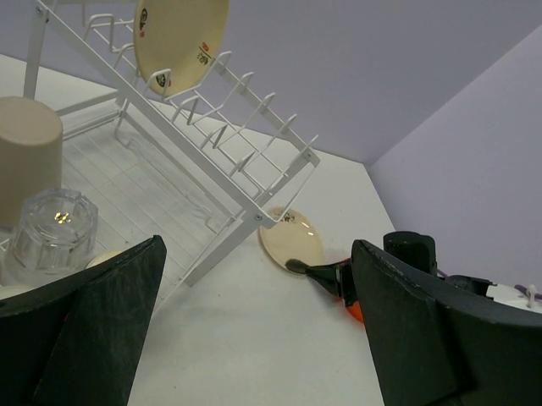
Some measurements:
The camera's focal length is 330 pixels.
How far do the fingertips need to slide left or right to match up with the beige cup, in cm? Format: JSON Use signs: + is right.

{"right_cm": -21.9}

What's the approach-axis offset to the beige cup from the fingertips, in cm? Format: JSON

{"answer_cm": 16.6}

